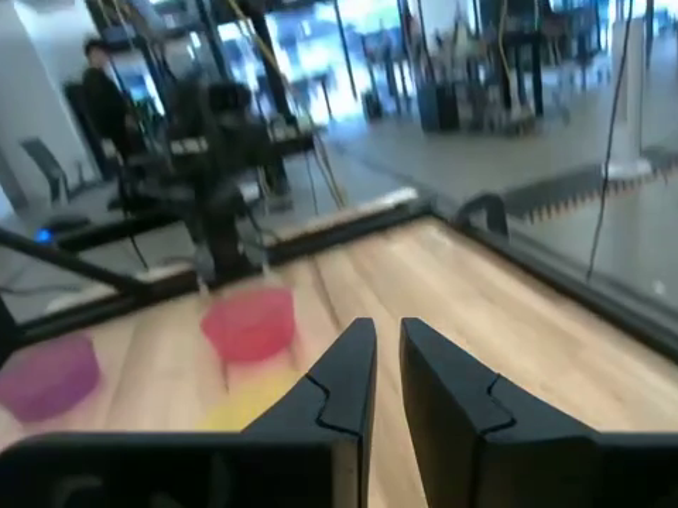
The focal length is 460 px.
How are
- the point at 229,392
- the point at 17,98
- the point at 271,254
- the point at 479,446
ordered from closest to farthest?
the point at 479,446 → the point at 229,392 → the point at 271,254 → the point at 17,98

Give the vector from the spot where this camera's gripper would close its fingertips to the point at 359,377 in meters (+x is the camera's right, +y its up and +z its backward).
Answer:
(-0.010, -0.001, 0.034)

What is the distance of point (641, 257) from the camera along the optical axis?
201.1 centimetres

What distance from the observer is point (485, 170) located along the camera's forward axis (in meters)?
3.635

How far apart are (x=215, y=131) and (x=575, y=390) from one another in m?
0.482

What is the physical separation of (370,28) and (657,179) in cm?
326.7

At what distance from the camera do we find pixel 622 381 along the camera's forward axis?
0.385 m

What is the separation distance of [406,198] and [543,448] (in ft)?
2.772

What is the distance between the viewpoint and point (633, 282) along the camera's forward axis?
185.5 centimetres

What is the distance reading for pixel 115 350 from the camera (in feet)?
2.117

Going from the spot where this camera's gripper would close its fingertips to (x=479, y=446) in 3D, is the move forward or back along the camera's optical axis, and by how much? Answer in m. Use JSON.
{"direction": "back", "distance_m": 0.046}

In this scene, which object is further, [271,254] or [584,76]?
[584,76]

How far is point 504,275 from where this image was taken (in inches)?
23.29

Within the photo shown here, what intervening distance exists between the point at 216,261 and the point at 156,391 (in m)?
0.255

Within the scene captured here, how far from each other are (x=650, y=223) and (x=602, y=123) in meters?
2.190

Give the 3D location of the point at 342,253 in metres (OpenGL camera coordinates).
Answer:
(0.006, 0.001, -0.778)

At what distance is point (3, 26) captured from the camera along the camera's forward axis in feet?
15.213

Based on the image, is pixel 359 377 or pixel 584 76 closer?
pixel 359 377

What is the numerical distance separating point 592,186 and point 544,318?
277.0 cm

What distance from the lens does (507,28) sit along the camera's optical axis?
4.146 m

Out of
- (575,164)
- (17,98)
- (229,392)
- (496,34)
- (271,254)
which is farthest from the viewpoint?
(17,98)

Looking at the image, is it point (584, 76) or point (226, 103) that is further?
point (584, 76)

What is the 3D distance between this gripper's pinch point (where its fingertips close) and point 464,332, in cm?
41.8

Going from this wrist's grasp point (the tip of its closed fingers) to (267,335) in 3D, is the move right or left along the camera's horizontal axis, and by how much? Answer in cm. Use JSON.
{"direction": "left", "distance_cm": 9.6}

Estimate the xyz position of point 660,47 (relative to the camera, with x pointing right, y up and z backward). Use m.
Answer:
(3.375, 2.171, -4.698)

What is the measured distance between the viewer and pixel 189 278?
0.769m

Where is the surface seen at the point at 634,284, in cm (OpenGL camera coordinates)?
(122.4, -12.6, -185.3)
